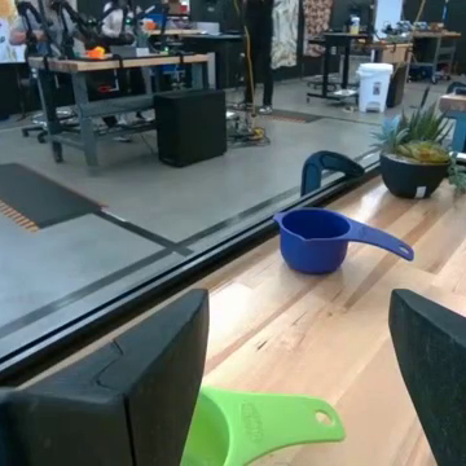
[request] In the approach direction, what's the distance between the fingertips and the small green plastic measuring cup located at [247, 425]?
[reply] Close to 7.1 centimeters.
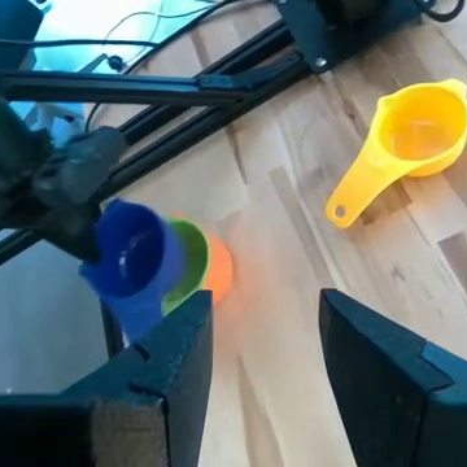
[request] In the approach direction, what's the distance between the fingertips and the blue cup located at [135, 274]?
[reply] Close to 22.5 centimeters.
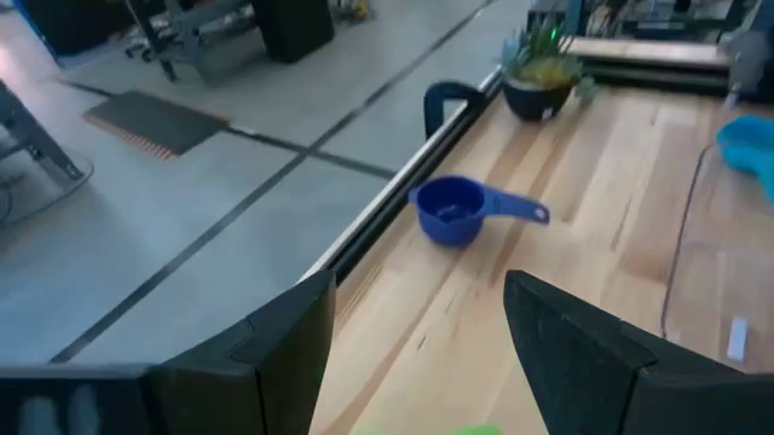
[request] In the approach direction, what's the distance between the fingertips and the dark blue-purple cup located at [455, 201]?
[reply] Close to 33.7 centimeters.
